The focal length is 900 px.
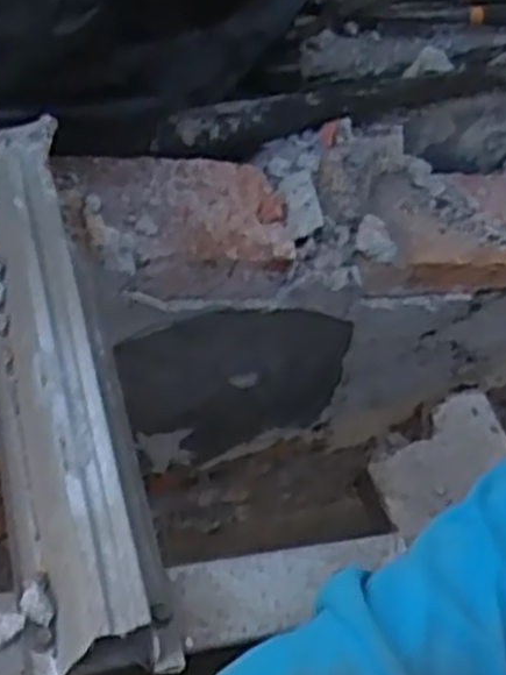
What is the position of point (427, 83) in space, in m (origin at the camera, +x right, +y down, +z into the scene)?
(0.126, -0.183, 0.637)

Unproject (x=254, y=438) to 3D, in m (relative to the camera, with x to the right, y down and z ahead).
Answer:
(0.001, 0.085, 0.758)

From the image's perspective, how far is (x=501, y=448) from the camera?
2.307 feet

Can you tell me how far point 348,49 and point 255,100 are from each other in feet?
0.38

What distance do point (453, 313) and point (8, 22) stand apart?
1.257 ft

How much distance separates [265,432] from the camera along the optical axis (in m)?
0.76

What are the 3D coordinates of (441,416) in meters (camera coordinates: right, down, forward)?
(0.153, 0.064, 0.719)

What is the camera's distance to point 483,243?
2.172ft

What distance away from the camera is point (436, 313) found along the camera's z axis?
67.9cm

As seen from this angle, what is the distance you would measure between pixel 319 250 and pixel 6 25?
23.8cm

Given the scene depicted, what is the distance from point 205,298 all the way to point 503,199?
0.889 ft

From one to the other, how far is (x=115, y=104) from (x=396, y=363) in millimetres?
318

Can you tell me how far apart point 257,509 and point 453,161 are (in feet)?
1.27

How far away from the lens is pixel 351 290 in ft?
2.04

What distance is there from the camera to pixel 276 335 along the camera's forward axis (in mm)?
636

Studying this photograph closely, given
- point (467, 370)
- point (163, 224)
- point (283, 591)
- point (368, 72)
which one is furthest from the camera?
point (467, 370)

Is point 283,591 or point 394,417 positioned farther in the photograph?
point 394,417

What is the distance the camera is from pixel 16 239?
1.507ft

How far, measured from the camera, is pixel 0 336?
0.45 meters

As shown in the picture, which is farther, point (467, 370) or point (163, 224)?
point (467, 370)

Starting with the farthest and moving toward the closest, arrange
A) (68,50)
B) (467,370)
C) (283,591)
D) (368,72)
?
(467,370)
(368,72)
(68,50)
(283,591)

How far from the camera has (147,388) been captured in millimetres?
644

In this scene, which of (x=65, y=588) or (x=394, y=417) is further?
(x=394, y=417)
